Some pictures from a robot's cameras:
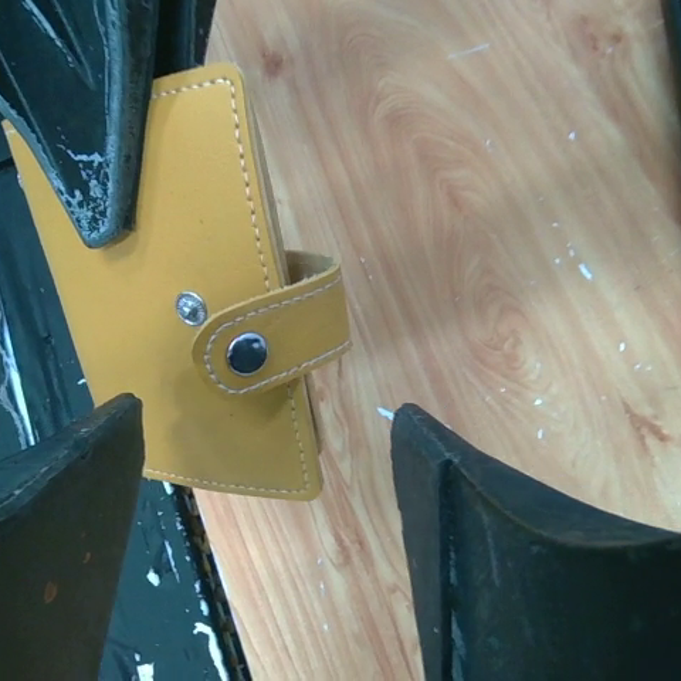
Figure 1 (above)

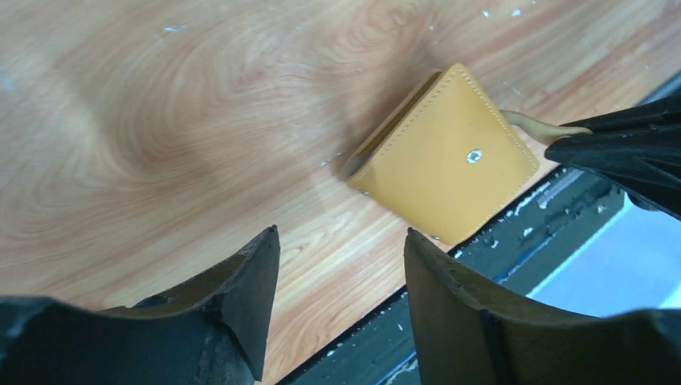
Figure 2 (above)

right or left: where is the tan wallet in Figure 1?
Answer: Left.
